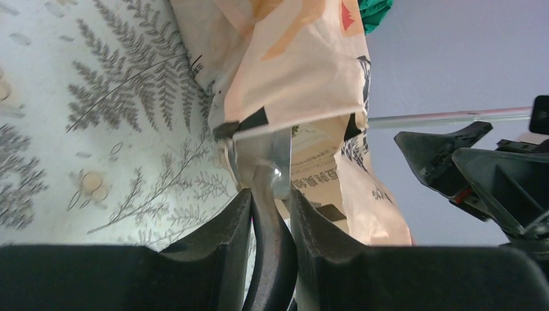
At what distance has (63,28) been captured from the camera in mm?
127

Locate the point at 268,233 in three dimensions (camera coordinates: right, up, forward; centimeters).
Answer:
(-0.3, -3.0, 11.1)

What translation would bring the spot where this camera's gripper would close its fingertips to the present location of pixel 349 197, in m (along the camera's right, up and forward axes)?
(0.055, -0.009, 0.048)

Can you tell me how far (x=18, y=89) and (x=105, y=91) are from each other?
0.04 m

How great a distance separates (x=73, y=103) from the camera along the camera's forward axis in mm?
131

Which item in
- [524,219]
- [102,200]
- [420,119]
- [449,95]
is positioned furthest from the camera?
[449,95]

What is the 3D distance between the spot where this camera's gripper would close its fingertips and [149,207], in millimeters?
80

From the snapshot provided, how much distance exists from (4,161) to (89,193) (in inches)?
1.44

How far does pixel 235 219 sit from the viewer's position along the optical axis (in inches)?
3.86

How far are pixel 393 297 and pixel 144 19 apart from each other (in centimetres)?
19.4

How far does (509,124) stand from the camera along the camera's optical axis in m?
0.55

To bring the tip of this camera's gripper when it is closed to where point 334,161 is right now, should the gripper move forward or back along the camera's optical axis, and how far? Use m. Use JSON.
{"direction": "forward", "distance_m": 0.037}

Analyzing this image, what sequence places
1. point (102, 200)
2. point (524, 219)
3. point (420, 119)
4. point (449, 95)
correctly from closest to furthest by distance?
point (102, 200) < point (524, 219) < point (420, 119) < point (449, 95)

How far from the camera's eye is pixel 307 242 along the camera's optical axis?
78 mm

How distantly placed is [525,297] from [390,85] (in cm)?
65.5

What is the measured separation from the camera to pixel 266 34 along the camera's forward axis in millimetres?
152

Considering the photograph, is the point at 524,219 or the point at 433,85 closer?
the point at 524,219

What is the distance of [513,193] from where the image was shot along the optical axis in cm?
22.7

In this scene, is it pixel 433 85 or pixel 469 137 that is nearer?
pixel 469 137

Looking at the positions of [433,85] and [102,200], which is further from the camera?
[433,85]

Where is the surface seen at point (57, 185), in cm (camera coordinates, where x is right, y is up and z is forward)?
(-10.0, -1.2, 12.5)

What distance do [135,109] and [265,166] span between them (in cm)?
8.4

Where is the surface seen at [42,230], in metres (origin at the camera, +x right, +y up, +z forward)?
(-0.102, -0.031, 0.120)

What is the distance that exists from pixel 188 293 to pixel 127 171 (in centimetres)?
13.0

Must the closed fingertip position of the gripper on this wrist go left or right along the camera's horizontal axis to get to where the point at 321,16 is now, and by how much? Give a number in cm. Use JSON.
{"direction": "right", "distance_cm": 2.6}

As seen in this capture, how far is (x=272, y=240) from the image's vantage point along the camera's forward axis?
0.11 meters

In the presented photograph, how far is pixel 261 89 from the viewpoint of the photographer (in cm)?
14.6
